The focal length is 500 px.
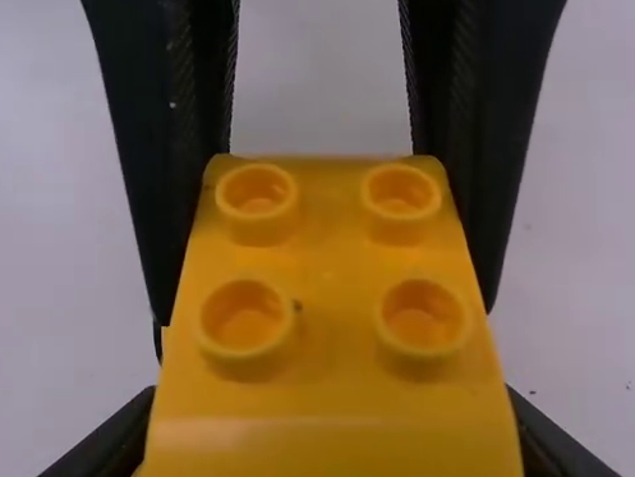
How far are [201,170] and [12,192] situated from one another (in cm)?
10.2

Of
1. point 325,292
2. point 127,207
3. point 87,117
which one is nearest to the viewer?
point 325,292

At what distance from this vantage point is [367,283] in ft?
0.20

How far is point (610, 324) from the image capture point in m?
0.12

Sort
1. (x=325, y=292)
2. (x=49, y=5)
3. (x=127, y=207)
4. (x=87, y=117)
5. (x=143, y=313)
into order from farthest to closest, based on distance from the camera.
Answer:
1. (x=49, y=5)
2. (x=87, y=117)
3. (x=127, y=207)
4. (x=143, y=313)
5. (x=325, y=292)

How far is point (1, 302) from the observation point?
0.406 ft

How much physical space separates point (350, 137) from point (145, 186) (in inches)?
4.06

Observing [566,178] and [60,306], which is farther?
[566,178]

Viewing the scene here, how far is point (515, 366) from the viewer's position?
11.4 centimetres

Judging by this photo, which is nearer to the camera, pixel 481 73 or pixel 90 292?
pixel 481 73

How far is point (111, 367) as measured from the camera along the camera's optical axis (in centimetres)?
11.4

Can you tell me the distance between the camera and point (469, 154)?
0.07 m

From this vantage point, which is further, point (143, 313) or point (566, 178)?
point (566, 178)

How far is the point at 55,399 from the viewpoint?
0.11 meters

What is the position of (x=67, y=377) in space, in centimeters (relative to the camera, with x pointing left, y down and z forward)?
(5.6, 3.1, 11.2)

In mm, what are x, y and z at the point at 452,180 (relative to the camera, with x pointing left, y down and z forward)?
(-20, -8, 72)

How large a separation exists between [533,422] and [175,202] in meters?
0.06

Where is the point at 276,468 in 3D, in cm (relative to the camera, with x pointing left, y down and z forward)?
(0.4, 2.2, 4.8)

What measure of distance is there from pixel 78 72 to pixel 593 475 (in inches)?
7.65

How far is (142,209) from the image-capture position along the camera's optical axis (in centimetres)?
6.9

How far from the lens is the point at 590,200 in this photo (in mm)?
145

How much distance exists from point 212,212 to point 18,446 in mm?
73
